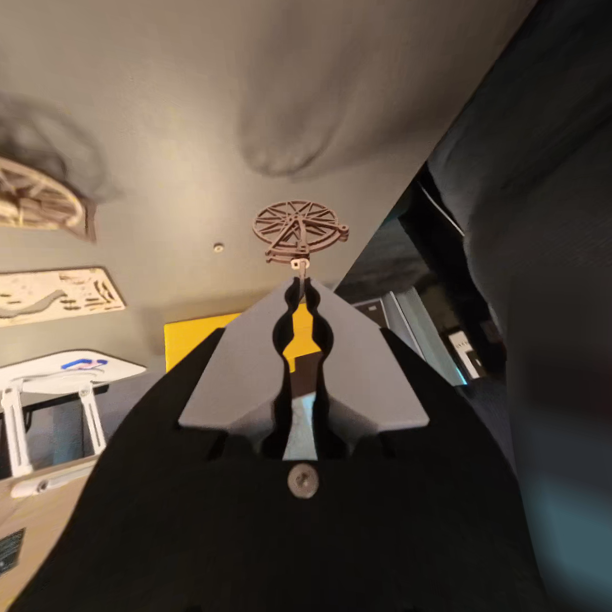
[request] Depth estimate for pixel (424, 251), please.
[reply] I'd estimate 556 mm.
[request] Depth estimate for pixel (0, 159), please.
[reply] I'd estimate 123 mm.
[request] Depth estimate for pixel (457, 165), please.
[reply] I'd estimate 303 mm.
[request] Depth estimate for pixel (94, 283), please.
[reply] I'd estimate 257 mm.
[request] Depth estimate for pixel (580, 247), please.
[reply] I'd estimate 199 mm.
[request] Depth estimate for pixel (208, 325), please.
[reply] I'd estimate 417 mm.
